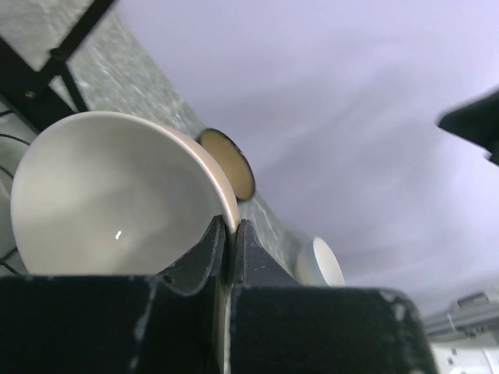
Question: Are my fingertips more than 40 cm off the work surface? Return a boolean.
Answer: False.

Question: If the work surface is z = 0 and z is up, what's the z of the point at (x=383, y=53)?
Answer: Its height is 32.8 cm.

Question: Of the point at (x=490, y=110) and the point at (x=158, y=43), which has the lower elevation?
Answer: The point at (x=158, y=43) is lower.

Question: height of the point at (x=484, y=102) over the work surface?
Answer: Its height is 34.2 cm.

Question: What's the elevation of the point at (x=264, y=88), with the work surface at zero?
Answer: Its height is 13.0 cm.

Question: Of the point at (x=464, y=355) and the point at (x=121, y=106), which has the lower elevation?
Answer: It's the point at (x=121, y=106).

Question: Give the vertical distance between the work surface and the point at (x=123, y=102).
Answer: It's 0.0 cm up.

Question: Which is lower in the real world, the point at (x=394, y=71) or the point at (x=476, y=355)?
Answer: The point at (x=476, y=355) is lower.

